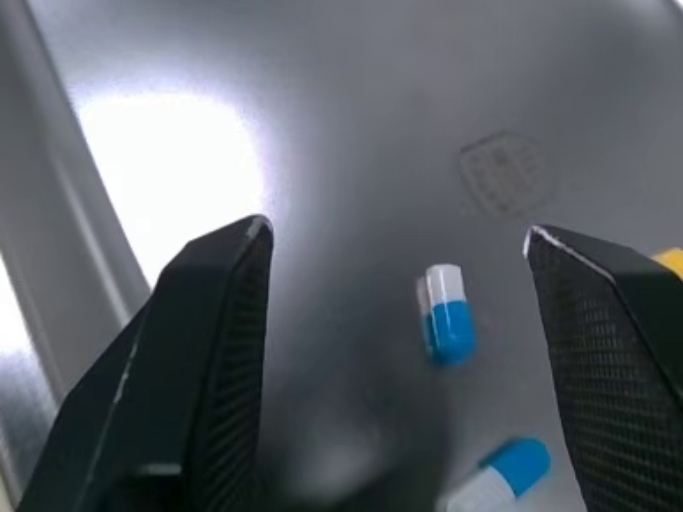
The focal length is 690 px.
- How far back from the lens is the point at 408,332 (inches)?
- 5.7 in
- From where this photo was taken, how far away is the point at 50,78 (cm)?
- 15.3 cm
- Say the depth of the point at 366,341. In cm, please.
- 14.3 cm
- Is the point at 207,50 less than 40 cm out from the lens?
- yes
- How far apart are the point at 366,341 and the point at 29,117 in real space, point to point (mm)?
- 86 mm
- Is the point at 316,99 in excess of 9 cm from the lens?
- yes
